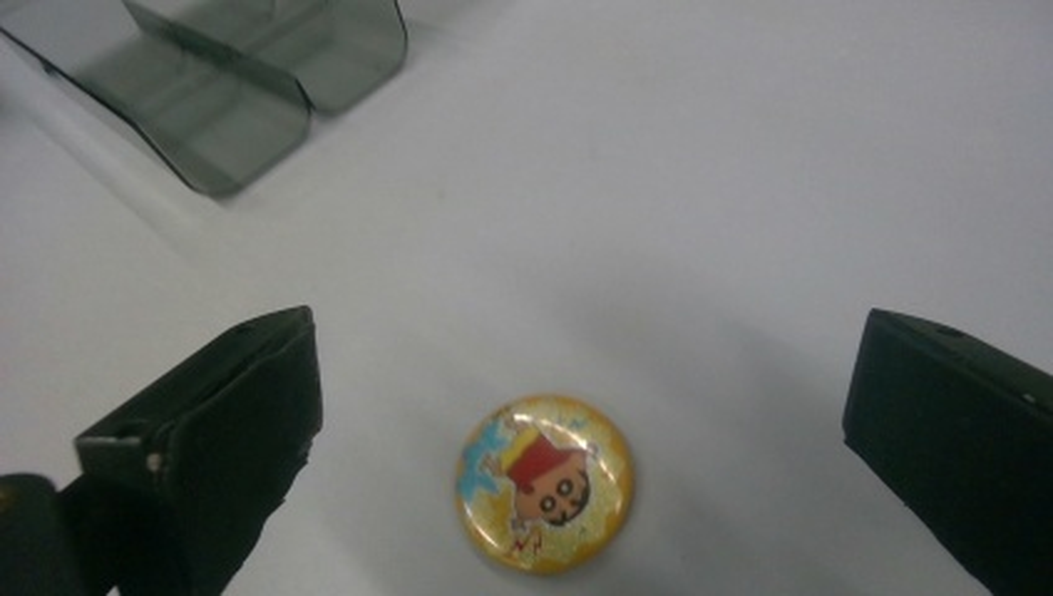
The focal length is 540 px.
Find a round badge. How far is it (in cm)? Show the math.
Position in the image: (547, 465)
Opposite edges: (458, 484), (632, 484)
Apparent size = 632 - 458 = 174 px
Actual size ≈ 4.4 cm
Depth = focal length × actual size / apparent size = 540 × 4.4 / 174 = 13.7 cm
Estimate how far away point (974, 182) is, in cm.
17.2
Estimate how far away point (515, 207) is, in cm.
19.8
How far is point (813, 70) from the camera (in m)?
0.22
